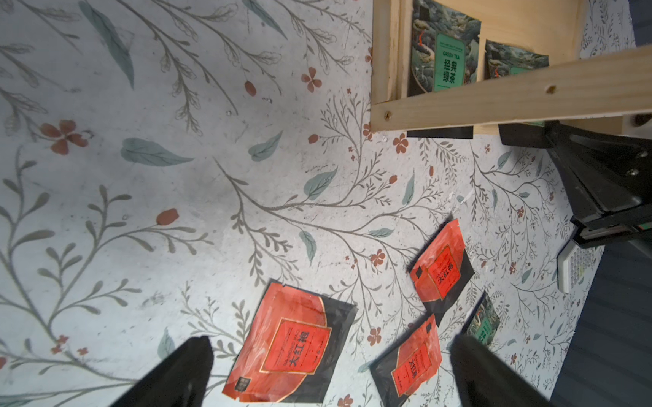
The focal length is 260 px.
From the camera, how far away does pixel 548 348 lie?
478mm

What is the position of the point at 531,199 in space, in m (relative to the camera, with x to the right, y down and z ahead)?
(0.284, -0.005, 0.352)

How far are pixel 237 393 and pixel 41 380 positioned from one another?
10.4 centimetres

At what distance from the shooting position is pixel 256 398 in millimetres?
186

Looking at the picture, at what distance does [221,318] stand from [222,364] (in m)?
0.032

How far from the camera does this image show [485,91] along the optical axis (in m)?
0.125

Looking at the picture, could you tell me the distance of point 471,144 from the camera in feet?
0.880

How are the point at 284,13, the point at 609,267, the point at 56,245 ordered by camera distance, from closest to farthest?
the point at 56,245 < the point at 284,13 < the point at 609,267

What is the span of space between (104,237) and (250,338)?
0.105 m

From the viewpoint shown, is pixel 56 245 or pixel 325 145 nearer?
pixel 56 245

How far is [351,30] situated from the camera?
0.180 meters

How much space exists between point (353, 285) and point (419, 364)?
5.27 inches

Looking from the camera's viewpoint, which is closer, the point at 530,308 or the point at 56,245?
the point at 56,245

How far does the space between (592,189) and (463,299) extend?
16.3 centimetres

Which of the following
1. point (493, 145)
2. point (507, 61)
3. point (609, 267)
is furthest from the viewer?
point (609, 267)

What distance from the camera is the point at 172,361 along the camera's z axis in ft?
0.257

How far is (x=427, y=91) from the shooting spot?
19.2cm

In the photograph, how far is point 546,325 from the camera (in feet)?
1.489

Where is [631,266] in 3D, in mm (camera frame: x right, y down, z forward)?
(673, 129, 557)

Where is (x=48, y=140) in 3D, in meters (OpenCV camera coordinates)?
(-0.126, -0.027, 0.116)

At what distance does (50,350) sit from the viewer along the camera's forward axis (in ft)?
0.420

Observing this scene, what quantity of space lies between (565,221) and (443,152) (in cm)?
34.6

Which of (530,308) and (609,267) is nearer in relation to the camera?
(530,308)
